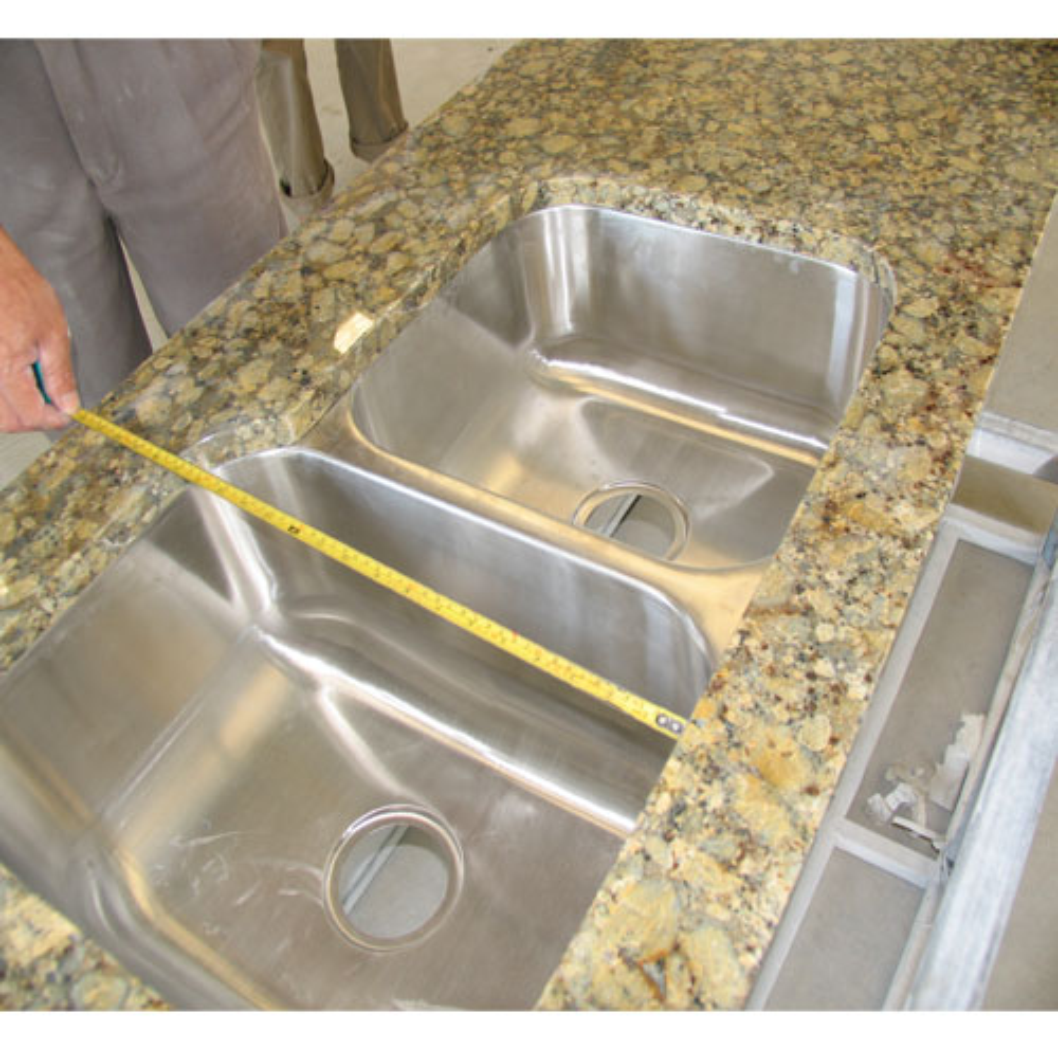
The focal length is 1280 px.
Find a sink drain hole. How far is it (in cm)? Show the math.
Location: (392, 877)
Endpoints: (350, 938), (434, 817)
Span in pixels = sqrt((434 - 350)^2 + (938 - 817)^2) = 147 px
Actual span: about 9.9 cm
Depth = focal length * actual span / span in pixels = 1280 * 9.9 / 147 = 86.2 cm
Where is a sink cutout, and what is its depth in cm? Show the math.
Location: (631, 375)
Endpoints: (360, 375), (860, 375)
Span in pixels = 860 - 360 = 500 px
Actual span: about 39.7 cm
Depth = focal length * actual span / span in pixels = 1280 * 39.7 / 500 = 101.6 cm
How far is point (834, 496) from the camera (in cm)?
77.6
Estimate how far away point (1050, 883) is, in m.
0.801
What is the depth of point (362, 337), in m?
0.894
